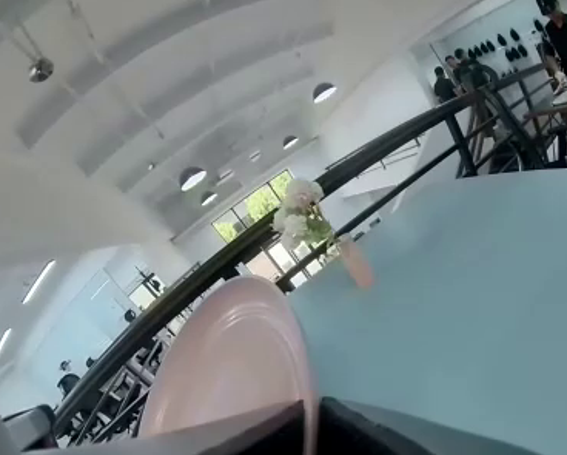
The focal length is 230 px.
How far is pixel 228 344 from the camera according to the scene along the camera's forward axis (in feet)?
0.620

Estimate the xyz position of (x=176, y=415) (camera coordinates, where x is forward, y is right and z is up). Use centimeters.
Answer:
(17.0, -11.1, -17.1)

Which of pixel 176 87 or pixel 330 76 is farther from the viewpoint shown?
pixel 330 76

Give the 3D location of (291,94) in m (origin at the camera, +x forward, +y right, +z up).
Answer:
(5.893, 0.147, 3.434)

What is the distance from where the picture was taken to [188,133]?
15.825 ft

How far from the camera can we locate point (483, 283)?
295 millimetres

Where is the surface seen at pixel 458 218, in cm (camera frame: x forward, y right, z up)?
(52.3, 45.7, 4.6)

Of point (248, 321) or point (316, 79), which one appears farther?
point (316, 79)

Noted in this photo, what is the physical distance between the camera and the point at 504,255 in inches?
12.14

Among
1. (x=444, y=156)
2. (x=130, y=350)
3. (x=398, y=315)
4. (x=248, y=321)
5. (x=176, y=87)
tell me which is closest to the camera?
(x=248, y=321)

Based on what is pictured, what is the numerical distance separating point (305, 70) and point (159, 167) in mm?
3949

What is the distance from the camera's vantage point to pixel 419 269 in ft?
1.460

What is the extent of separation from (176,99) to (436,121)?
4235 millimetres

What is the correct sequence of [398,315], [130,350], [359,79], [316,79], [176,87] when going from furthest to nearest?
1. [316,79]
2. [359,79]
3. [176,87]
4. [130,350]
5. [398,315]

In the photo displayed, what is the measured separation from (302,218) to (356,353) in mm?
266

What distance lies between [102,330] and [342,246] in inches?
214.23

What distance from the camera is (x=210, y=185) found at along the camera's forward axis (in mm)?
6525

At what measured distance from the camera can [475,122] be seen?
2956 mm

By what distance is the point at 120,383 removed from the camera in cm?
196.1

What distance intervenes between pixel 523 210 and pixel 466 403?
0.465 metres

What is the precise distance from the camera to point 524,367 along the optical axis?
14.2 centimetres

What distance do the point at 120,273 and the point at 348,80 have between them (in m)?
6.443

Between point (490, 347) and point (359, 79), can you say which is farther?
point (359, 79)
